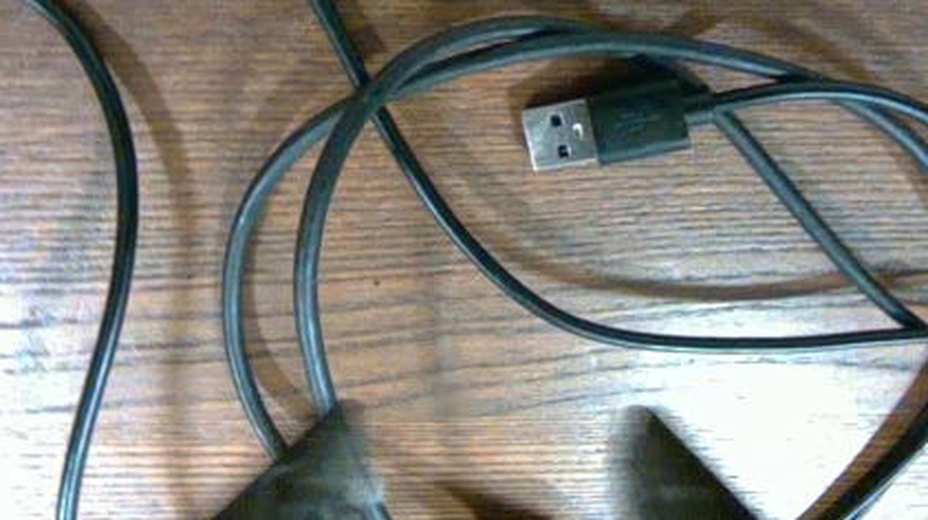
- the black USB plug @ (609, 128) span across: 1.2 cm.
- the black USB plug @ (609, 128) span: 3.0 cm.
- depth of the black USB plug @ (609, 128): 13.4 cm.
